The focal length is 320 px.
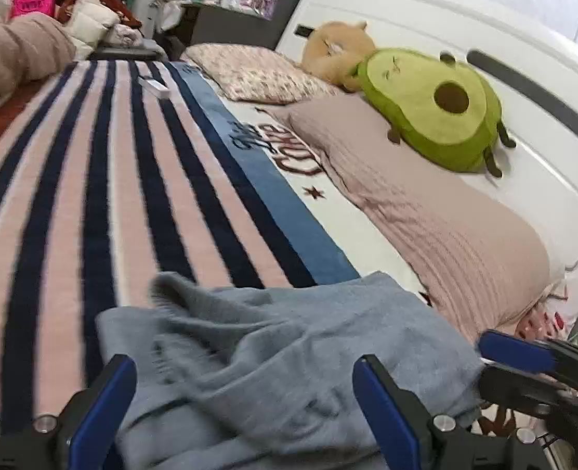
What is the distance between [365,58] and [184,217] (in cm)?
64.8

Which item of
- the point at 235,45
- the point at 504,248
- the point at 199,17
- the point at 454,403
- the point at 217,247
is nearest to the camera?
the point at 454,403

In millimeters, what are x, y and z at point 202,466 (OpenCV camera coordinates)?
(-38, 111, 120)

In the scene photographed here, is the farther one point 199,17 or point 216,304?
point 199,17

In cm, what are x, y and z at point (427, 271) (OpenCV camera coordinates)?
(18.6, 4.5, 39.7)

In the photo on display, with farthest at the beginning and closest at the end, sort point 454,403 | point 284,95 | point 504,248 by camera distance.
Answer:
point 284,95 > point 504,248 > point 454,403

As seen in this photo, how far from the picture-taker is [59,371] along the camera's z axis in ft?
0.52

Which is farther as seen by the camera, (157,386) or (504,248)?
(504,248)

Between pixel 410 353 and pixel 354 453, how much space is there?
0.09 metres

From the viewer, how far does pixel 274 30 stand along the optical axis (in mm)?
1274

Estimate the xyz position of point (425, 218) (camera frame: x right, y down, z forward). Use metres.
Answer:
(0.199, -0.028, 0.433)

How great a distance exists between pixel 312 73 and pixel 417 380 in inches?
40.12

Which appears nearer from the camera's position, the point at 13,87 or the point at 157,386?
the point at 157,386

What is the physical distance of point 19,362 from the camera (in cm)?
14.6

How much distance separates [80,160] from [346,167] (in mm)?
426

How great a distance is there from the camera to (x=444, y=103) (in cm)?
60.1

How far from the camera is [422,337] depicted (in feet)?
0.73

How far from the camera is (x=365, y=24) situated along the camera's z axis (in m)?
0.93

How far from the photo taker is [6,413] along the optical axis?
11.5cm

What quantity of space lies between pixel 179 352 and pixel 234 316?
0.04 metres

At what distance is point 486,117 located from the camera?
0.58m

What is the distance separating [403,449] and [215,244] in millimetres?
285

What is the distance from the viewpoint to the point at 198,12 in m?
1.09
